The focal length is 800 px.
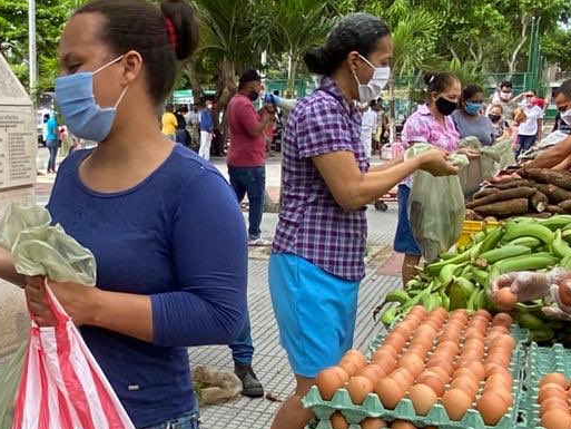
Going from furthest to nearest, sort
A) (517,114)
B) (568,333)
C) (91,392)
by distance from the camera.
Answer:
(517,114) → (568,333) → (91,392)

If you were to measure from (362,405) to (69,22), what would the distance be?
108cm

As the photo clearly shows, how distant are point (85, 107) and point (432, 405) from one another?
1.01m

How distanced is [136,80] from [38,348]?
0.67 meters

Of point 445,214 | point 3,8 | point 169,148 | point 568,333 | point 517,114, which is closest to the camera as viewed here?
point 169,148

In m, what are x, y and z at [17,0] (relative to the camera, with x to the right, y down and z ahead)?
(-14.74, -11.73, 42.99)

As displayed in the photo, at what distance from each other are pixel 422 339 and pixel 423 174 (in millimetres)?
3042

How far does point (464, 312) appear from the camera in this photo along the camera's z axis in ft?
9.54

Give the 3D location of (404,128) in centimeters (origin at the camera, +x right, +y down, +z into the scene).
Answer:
(110, -80, 811)

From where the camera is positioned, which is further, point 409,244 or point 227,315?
point 409,244

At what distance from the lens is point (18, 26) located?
42.5 meters

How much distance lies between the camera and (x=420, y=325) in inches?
103

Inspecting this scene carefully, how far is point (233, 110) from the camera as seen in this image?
366 inches

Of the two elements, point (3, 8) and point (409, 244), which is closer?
point (409, 244)

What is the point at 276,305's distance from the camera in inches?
142

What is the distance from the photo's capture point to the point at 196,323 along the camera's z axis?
5.75 feet

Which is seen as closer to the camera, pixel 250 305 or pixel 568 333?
pixel 568 333

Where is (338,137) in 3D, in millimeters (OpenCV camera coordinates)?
(198, -302, 3339)

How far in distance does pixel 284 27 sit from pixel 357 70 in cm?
1659

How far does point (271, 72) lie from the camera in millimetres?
30246

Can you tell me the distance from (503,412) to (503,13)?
6292 cm

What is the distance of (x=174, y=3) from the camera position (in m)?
2.16

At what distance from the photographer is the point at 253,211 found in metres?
9.85
